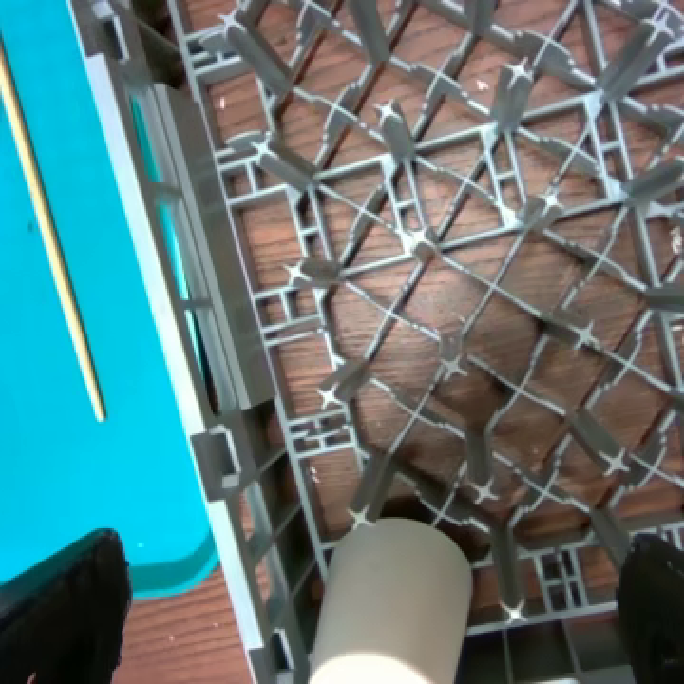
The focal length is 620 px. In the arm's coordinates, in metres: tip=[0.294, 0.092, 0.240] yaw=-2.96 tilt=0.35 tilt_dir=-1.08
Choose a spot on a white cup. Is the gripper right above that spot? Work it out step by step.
White cup: pixel (386, 593)
Spot straight below the gripper: (423, 363)
Offset right in the picture ≈ -0.013 m
Offset up in the picture ≈ -0.093 m
Picture right, in the arm's axes = (cos(yaw), sin(yaw)) = (cos(-2.96), sin(-2.96)) = (-0.984, -0.181)
Picture up, in the arm's axes = (-sin(yaw), cos(yaw)) = (0.181, -0.984)
Move = offset right × picture right + offset up × picture up = -0.013 × (-0.984, -0.181) + (-0.093) × (0.181, -0.984) = (-0.004, 0.094) m
New position = tip + move = (0.294, 0.092) + (-0.004, 0.094) = (0.290, 0.186) m
Distance to move = √((-0.004)² + 0.094²) = 0.094 m
Lined up (within 0.02 m)? 0.094 ≥ 0.02, so no
